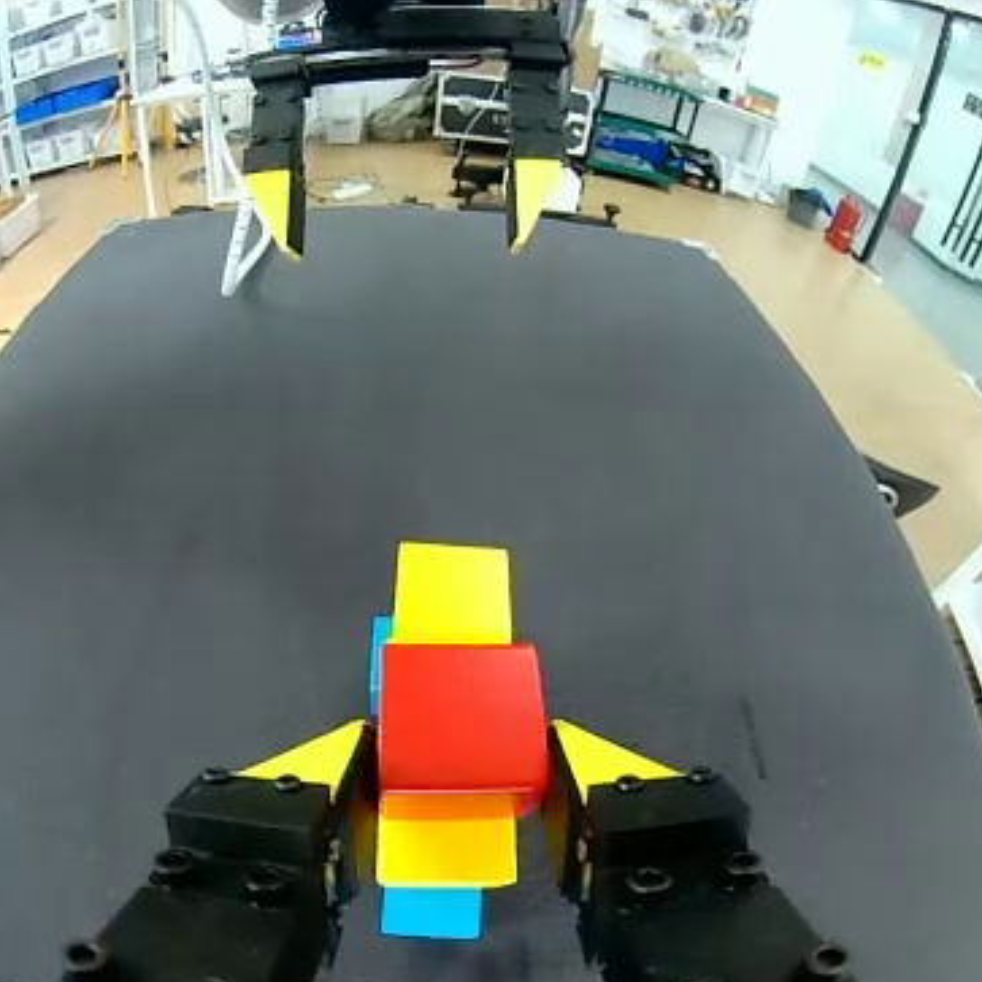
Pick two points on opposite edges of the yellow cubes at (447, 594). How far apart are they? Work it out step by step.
True size ≈ 3.1 cm
Endpoints: (395, 591), (512, 598)
Apparent size = √((512 - 395)² + (598 - 591)²) = 117 px
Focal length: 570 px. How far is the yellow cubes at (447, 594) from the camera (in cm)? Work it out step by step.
Distance from the camera = focal length × true size / apparent size = 570 × 3.1 / 117 = 15.1 cm
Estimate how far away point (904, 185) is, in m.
2.744
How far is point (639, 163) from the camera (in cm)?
336.1
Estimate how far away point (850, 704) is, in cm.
23.6
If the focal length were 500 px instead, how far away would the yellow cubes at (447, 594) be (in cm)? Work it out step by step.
Distance from the camera = focal length × true size / apparent size = 500 × 3.1 / 117 = 13.2 cm
